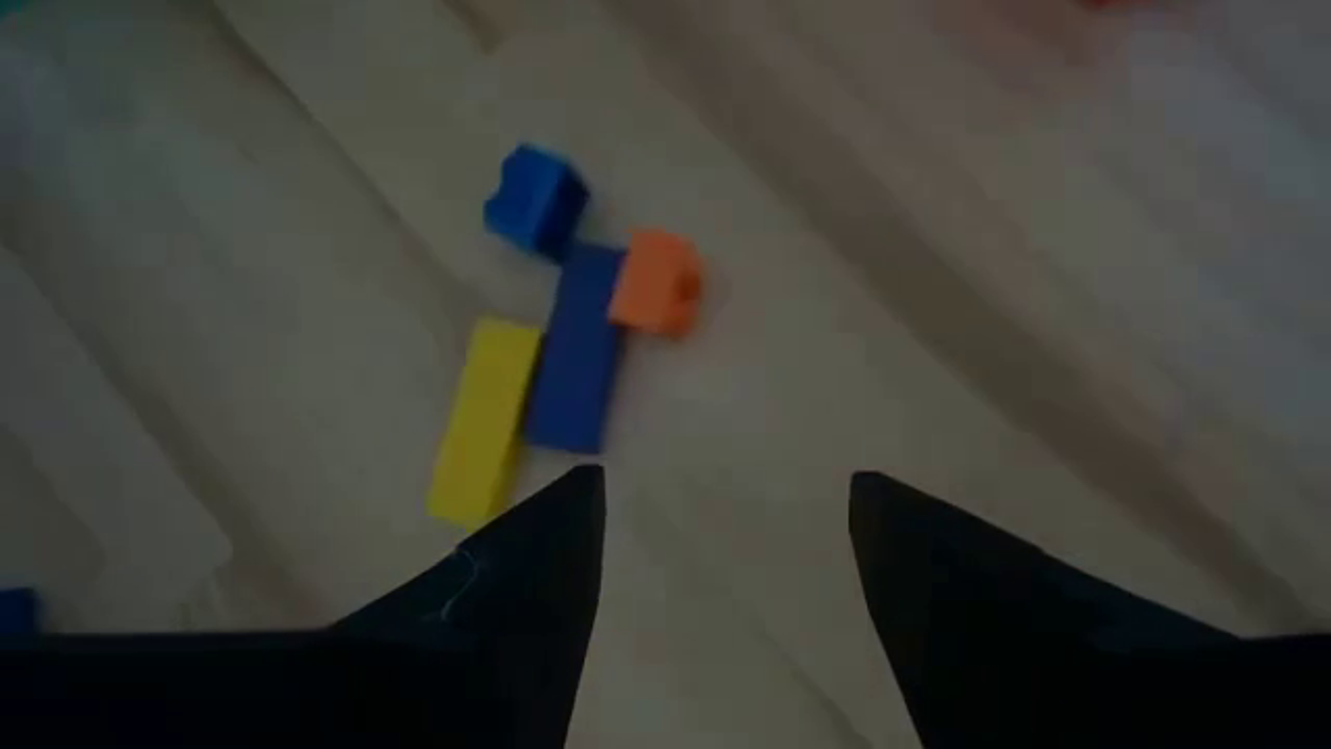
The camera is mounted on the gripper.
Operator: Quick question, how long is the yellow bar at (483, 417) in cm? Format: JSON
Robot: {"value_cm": 7.6}
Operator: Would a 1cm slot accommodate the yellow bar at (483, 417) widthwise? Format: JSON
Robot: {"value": false}
